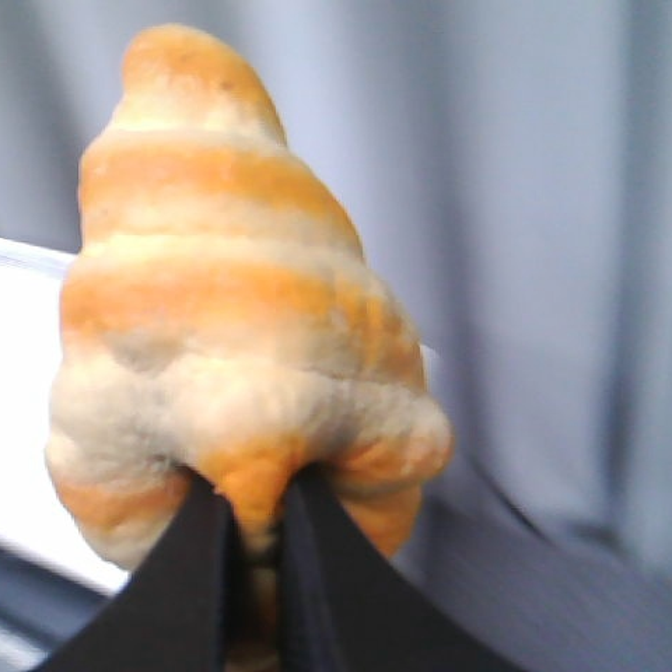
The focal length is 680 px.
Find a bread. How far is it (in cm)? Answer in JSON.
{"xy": [227, 310], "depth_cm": 9.8}
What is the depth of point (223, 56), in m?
0.121
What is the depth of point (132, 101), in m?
0.120
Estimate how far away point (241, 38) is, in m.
0.432
